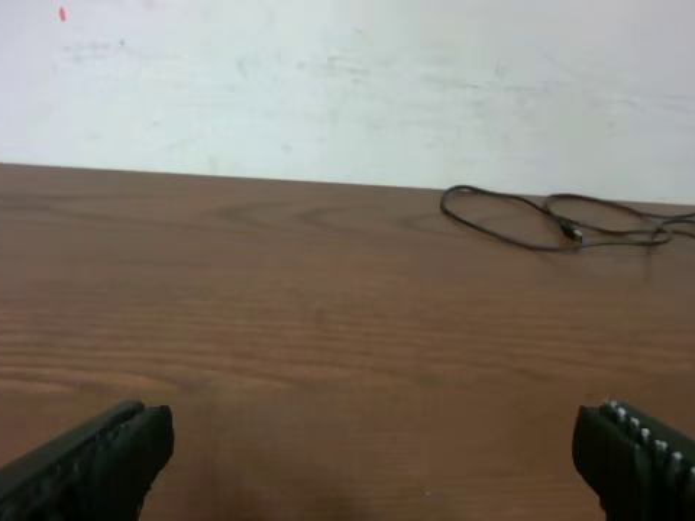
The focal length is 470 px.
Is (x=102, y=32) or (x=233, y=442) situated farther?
(x=102, y=32)

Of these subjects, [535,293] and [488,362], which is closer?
[488,362]

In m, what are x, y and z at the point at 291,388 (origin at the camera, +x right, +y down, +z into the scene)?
(-0.037, 0.087, 0.321)

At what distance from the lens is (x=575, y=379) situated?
0.352 m

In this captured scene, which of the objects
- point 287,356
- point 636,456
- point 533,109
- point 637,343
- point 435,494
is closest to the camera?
point 636,456

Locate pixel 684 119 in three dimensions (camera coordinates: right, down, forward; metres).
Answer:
(0.474, -0.199, 0.627)

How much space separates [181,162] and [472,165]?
37.9 cm

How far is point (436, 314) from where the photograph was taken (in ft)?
1.332

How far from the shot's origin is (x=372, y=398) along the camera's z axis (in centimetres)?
32.0

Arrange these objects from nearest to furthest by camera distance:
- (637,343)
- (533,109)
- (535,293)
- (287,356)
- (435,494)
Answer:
(435,494), (287,356), (637,343), (535,293), (533,109)

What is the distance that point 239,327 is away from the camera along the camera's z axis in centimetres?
36.9

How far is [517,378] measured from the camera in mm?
348

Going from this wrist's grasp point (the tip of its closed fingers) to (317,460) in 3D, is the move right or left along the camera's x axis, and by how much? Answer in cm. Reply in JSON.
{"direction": "left", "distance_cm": 2.2}

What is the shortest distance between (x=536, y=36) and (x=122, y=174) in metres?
0.529

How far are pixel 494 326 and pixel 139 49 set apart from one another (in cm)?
47.5

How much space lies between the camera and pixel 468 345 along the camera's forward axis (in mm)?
376

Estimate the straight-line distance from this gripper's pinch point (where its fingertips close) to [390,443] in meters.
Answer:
0.212

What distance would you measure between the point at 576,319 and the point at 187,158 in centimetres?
48.1

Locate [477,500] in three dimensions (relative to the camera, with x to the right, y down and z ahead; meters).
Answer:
(0.074, 0.137, 0.262)

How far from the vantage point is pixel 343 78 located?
1.842 ft

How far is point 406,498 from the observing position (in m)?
0.260

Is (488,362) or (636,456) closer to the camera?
(636,456)

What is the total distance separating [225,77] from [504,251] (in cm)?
37.6

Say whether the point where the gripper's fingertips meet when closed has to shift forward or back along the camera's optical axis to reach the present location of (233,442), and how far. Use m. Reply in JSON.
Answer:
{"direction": "forward", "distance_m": 0.188}

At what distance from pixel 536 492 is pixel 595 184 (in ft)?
1.755

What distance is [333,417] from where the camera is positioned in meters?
0.304

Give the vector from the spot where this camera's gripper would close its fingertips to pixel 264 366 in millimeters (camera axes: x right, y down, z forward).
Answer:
(-63, 41, 241)
